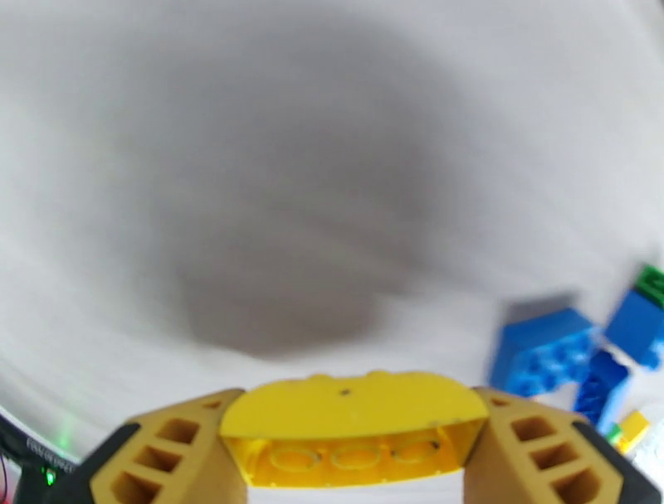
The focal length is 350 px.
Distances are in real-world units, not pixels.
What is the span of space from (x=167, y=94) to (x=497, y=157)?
10.3cm

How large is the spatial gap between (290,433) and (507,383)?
9.7 centimetres

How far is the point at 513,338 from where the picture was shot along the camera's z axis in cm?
12.3

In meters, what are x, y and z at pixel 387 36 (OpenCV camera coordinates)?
(0.011, -0.058, 0.086)

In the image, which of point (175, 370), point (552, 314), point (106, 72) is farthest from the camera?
point (552, 314)

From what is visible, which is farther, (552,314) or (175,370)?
(552,314)

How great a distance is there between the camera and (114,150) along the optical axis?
80mm

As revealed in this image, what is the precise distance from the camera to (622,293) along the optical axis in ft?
0.488

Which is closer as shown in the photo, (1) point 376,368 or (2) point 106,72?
(2) point 106,72

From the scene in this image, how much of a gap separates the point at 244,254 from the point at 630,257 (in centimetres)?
19.1

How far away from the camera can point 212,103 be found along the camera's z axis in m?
0.083

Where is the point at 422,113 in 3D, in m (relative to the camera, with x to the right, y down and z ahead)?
(0.021, -0.037, 0.095)

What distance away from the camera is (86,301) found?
0.092m

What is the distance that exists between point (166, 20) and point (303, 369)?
0.123 m

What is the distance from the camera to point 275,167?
93 mm

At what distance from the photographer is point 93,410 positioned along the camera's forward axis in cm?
10.8

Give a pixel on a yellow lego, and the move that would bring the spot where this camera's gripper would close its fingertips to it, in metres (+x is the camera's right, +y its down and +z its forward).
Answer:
(358,410), offset (0.000, -0.010, -0.018)

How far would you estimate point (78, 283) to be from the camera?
0.090m
